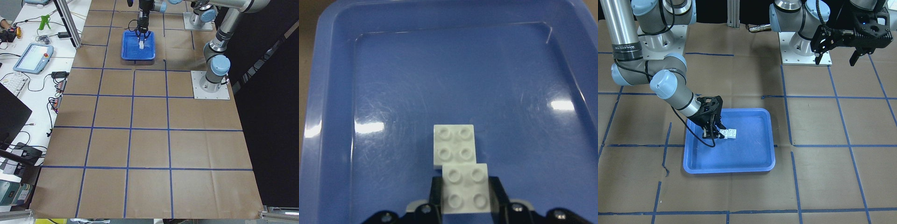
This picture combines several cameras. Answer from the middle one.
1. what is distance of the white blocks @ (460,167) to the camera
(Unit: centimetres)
~15.2 centimetres
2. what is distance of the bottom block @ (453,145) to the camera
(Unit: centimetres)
~16.5 centimetres
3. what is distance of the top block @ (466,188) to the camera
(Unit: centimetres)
~14.7 centimetres
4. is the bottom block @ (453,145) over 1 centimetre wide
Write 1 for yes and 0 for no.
1
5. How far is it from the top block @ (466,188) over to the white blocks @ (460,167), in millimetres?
~14 millimetres
